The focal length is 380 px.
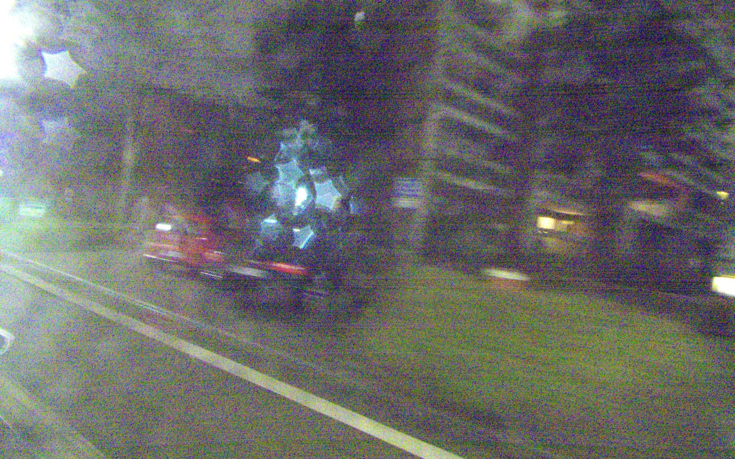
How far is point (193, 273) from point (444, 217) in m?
8.78

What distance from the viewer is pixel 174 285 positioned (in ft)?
28.1

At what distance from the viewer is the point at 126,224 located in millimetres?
14392

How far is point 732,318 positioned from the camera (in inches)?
348

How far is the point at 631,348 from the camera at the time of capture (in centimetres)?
428

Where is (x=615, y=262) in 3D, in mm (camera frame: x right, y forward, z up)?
(11850, 18154, -1035)

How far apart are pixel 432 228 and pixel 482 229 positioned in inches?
70.9

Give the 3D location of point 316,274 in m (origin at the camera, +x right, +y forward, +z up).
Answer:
(-0.87, 6.19, -0.55)

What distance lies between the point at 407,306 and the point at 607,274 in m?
13.8

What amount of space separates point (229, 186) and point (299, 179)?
3.52 metres

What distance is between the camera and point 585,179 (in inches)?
703

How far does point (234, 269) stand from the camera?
244 inches

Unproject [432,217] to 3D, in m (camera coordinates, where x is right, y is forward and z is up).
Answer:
(2.41, 14.45, 0.83)

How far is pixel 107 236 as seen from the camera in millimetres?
13099

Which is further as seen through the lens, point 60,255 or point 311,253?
point 60,255

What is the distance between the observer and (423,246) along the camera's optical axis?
52.8ft

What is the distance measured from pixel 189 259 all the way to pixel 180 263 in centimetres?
27

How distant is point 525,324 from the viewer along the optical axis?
180 inches

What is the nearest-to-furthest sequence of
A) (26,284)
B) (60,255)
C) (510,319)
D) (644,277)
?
1. (510,319)
2. (26,284)
3. (60,255)
4. (644,277)

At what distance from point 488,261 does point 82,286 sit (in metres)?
12.9

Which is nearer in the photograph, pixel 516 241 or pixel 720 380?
pixel 720 380

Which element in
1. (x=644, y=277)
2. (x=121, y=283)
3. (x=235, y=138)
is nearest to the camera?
(x=121, y=283)

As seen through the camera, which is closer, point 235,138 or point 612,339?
point 612,339
